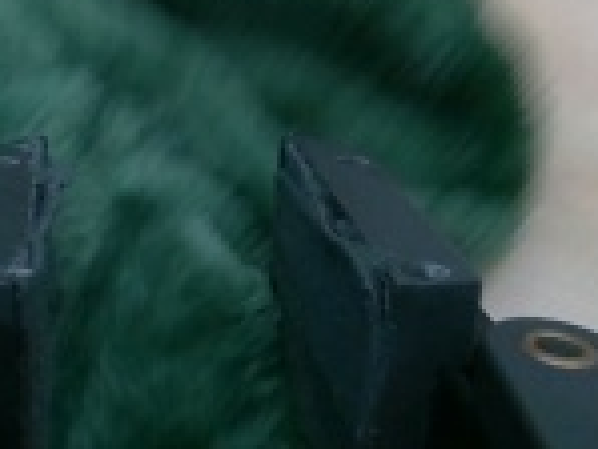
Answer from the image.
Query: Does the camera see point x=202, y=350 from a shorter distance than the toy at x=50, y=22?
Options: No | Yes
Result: Yes
